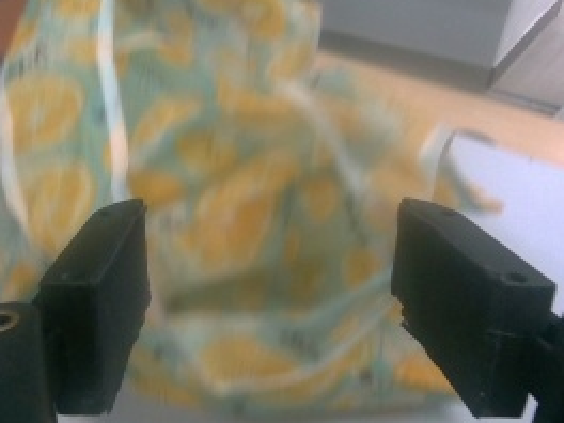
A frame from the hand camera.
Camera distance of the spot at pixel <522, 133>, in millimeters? Approximately 429 mm.
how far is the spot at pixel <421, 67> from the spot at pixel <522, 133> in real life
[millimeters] Approximately 1372 mm.
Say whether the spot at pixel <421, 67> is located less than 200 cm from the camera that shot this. Yes.
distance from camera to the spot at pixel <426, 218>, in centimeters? Approximately 9.4 cm.
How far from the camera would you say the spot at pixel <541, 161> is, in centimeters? Approximately 39.9 cm.
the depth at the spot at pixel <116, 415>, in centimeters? Approximately 23.4 cm.
